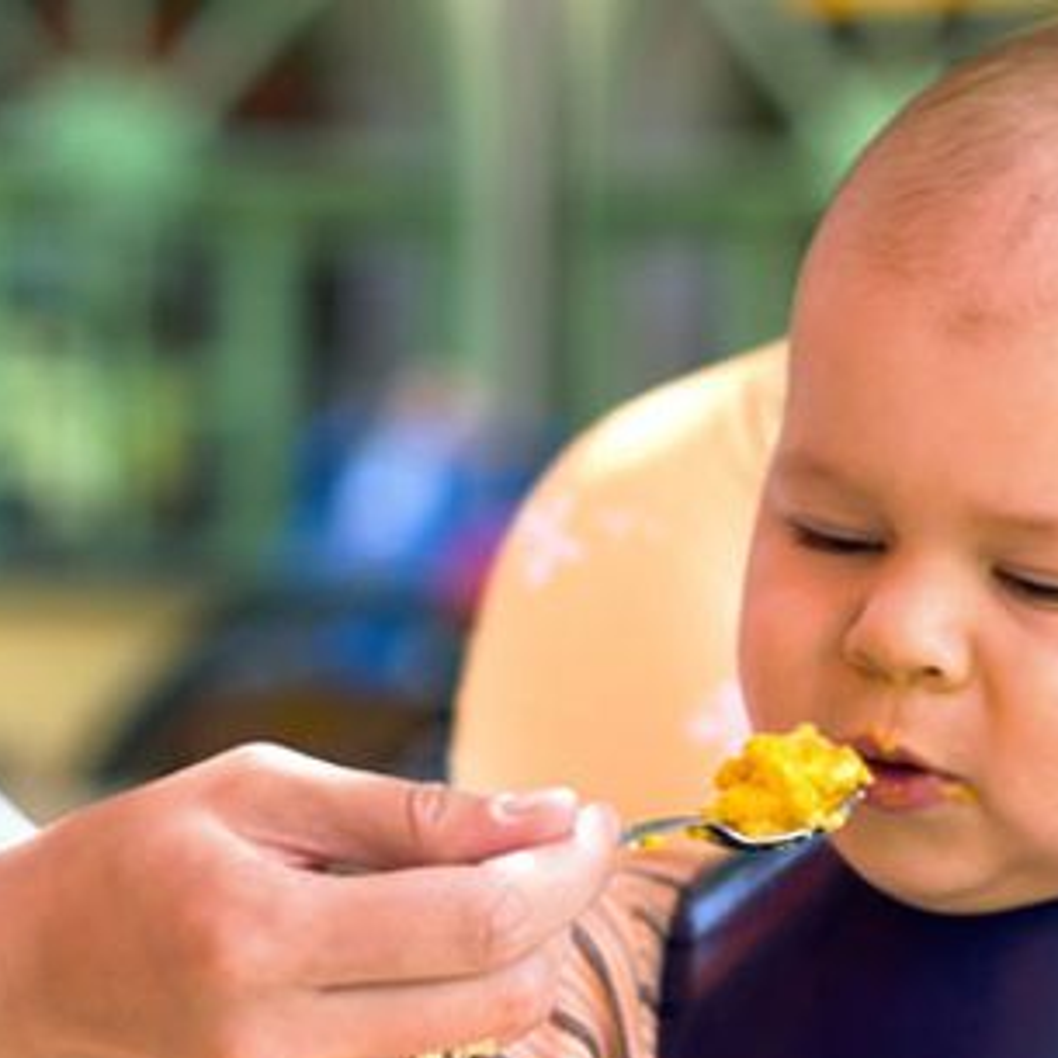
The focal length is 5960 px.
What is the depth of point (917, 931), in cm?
131.5
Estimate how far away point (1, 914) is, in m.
1.108
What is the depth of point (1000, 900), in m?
1.308
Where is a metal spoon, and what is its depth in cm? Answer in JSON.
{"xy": [730, 830], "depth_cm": 121.1}
